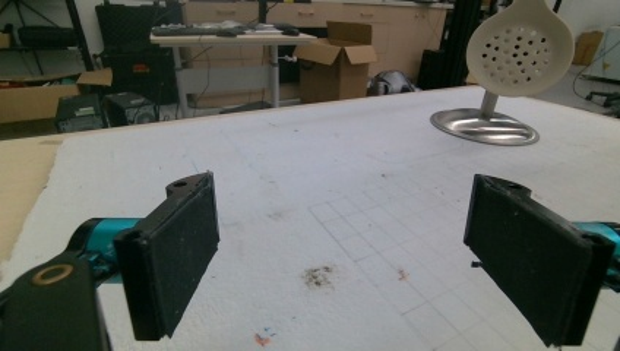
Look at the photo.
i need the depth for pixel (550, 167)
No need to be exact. 0.36 meters or so.
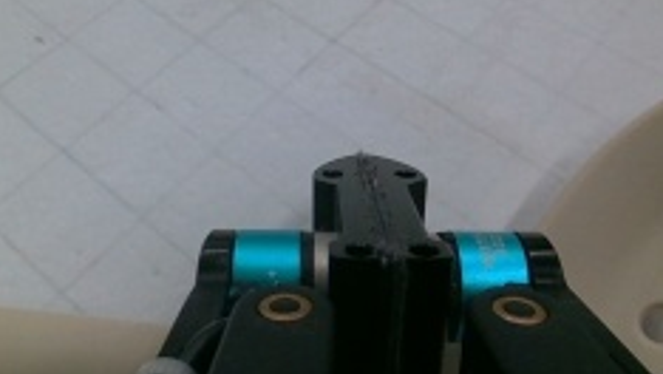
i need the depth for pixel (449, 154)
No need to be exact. 0.13 meters or so.
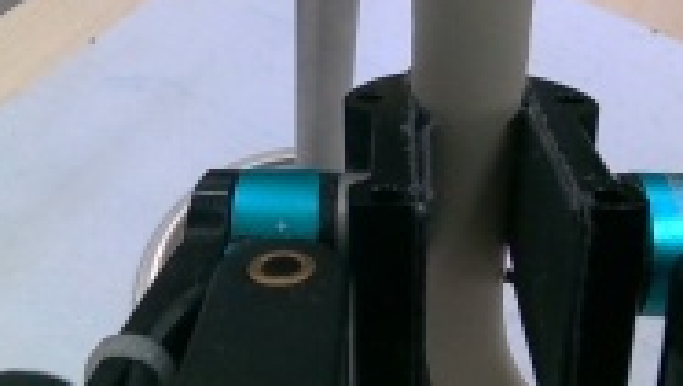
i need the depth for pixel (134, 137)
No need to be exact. 0.39 meters or so.
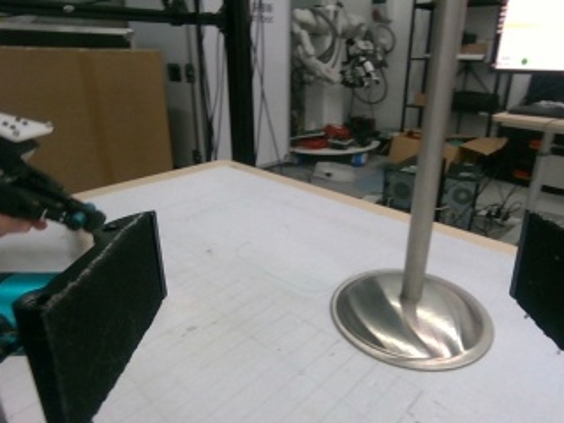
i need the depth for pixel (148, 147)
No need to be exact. 2.26 meters or so.
